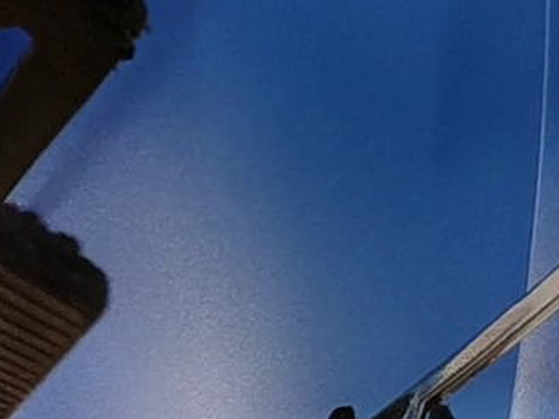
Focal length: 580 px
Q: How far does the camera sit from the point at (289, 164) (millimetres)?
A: The depth is 106 mm.
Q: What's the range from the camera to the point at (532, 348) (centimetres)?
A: It's roughly 13.1 cm from the lens.
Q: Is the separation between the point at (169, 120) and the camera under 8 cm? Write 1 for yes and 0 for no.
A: 0
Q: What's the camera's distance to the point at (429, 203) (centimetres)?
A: Its depth is about 10.7 cm.
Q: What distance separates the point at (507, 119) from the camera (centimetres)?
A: It's 9.6 cm away.
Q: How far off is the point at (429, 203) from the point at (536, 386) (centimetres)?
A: Best guess: 6.9 cm.
